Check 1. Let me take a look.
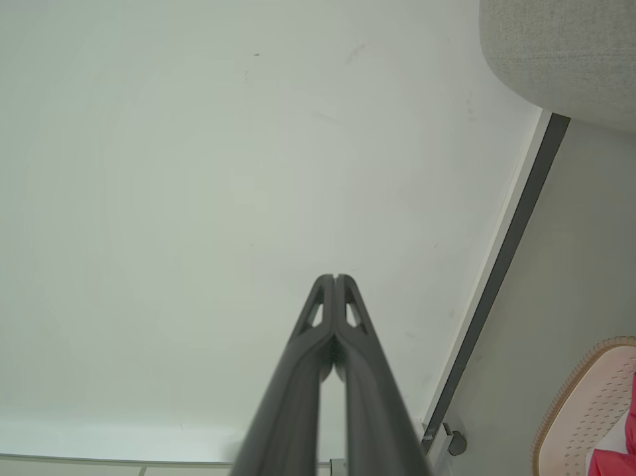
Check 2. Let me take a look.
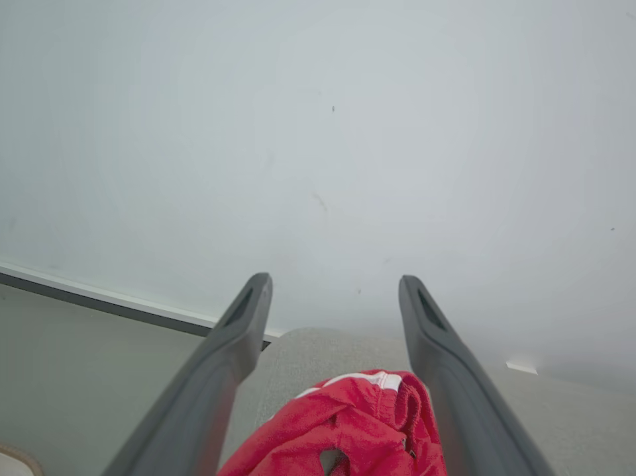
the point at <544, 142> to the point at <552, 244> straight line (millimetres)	178
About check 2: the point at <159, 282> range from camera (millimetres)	740
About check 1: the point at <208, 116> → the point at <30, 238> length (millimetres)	474
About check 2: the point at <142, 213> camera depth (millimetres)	665
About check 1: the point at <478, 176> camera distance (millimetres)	647
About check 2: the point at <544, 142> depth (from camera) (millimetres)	469
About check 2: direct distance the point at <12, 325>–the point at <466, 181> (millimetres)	1005
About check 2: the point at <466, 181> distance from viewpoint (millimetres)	518
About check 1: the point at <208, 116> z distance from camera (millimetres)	603
